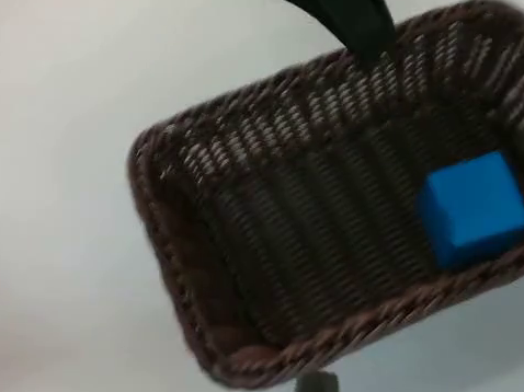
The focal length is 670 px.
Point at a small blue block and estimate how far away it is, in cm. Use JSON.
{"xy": [475, 215], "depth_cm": 41.4}
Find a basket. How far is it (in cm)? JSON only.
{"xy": [275, 189], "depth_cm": 48.9}
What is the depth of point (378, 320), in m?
0.387
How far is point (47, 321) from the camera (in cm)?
46.6
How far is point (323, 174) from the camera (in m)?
0.492
